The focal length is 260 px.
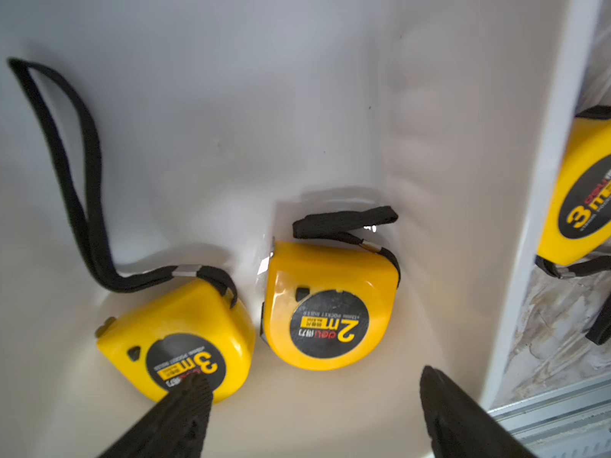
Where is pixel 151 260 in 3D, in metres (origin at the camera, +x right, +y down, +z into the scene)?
(-0.071, 0.014, 0.122)

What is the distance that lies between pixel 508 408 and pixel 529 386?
0.03m

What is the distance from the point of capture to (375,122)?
0.11m

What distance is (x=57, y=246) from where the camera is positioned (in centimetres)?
11.5

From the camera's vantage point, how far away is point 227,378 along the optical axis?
0.12 meters

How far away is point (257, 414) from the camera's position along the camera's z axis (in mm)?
127

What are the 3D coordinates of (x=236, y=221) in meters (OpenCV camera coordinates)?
(-0.031, -0.003, 0.119)

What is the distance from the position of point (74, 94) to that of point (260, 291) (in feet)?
0.33

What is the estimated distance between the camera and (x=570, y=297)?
15.7cm

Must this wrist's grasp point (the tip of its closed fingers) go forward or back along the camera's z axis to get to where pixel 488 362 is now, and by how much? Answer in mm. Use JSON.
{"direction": "back", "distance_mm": 19}

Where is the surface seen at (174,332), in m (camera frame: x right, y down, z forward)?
(-0.055, 0.041, 0.110)

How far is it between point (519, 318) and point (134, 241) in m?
0.23

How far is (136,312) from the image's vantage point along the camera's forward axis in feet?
0.38

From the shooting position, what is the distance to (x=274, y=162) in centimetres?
11.0

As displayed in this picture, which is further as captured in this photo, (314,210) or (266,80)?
(314,210)

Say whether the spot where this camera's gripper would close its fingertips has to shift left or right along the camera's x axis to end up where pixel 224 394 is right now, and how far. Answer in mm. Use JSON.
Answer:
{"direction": "left", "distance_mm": 43}

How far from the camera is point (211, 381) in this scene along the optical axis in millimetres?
119

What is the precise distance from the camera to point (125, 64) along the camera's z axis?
0.09 metres

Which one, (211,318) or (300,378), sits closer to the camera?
(211,318)

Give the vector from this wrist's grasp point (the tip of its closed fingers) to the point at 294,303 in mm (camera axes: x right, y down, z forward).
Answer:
(-8, -25, 13)

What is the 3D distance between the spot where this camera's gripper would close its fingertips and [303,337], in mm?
21

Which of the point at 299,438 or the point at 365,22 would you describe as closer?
the point at 365,22

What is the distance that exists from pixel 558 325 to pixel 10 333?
0.29 metres

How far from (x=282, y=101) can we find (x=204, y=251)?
2.80 inches

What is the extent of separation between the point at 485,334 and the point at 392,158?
73mm
